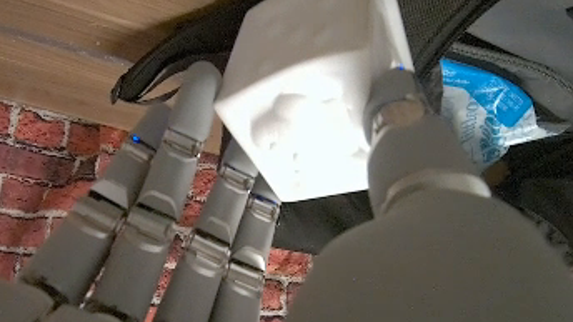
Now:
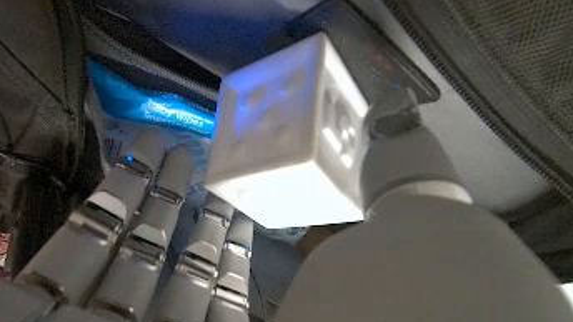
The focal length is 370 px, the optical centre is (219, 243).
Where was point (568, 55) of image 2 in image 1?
out of view
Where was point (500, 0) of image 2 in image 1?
out of view
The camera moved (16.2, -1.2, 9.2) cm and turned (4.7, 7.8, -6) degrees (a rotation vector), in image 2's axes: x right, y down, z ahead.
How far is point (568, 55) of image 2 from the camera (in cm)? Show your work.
In image 1: out of view, so can't triangulate
Depth by eye ≈ 10.9 cm
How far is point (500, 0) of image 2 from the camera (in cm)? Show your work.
In image 1: out of view, so can't triangulate
Depth by eye ≈ 9.9 cm
